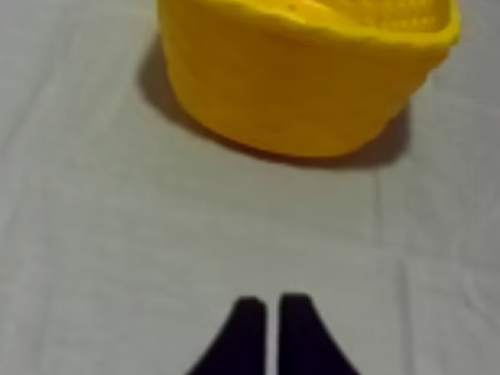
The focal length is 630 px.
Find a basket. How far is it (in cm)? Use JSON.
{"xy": [302, 23], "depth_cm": 29.8}
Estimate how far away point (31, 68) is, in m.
0.376
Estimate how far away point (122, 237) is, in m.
0.310
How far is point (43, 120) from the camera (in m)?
0.348
